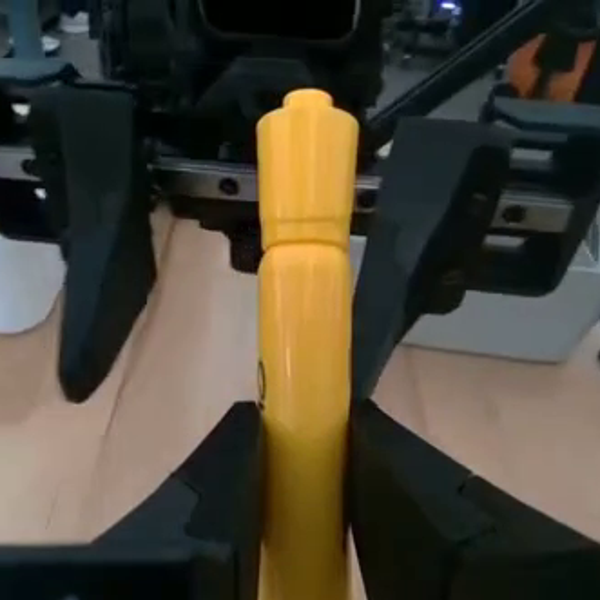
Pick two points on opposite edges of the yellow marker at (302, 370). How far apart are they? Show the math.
Physical size ≈ 1.5 cm
Edges: (260, 370), (348, 370)
Size in pixels = 348 - 260 = 88 px
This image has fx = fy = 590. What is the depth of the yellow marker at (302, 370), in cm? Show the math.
Distance from the camera = focal length · physical size / size in pixels = 590 · 1.5 / 88 = 10.1 cm
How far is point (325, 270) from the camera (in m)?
0.099
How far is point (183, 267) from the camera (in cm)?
45.4
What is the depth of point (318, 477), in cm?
9.5
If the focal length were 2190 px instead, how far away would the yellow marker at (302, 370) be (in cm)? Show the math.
Distance from the camera = focal length · physical size / size in pixels = 2190 · 1.5 / 88 = 37.3 cm
